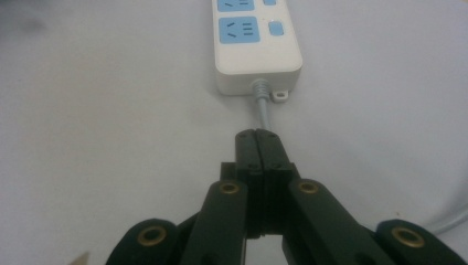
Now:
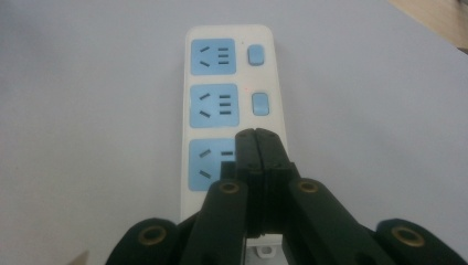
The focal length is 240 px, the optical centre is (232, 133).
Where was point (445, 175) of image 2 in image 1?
[419, 54]
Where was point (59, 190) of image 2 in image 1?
[114, 67]
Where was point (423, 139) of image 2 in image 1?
[399, 34]
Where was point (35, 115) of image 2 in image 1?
[94, 24]
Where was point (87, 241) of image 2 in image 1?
[138, 97]
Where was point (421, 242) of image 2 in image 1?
on the gripper
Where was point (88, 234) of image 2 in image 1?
[138, 93]
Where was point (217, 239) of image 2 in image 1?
on the gripper
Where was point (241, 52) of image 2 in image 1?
out of view
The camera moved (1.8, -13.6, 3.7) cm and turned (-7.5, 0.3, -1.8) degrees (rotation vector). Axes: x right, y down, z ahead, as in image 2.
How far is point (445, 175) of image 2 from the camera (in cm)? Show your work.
Same point in image 1: (419, 54)
Lens distortion: small
Corrected for the turn = (419, 54) rotated by (7.5, -0.3, 1.8) degrees = (430, 24)
Parallax in y = 24 - 175 = -151 px
Pixels from centre = 24 - 133 = -109 px
Depth = (focal length * move down - pixels from centre * move ahead) / parallax = (240 * (-13.6) - (-109) * 3.7) / (-151) = (-3264 - (-403.3)) / (-151) = -2860.7 / (-151) = 18.9 cm
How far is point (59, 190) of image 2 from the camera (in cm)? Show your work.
Same point in image 1: (114, 67)
Lens distortion: small
Corrected for the turn = (114, 67) rotated by (7.5, -0.3, 1.8) degrees = (110, 28)
Parallax in y = 28 - 190 = -162 px
Pixels from centre = 28 - 133 = -105 px
Depth = (focal length * move down - pixels from centre * move ahead) / parallax = (240 * (-13.6) - (-105) * 3.7) / (-162) = (-3264 - (-388.5)) / (-162) = -2875.5 / (-162) = 17.8 cm
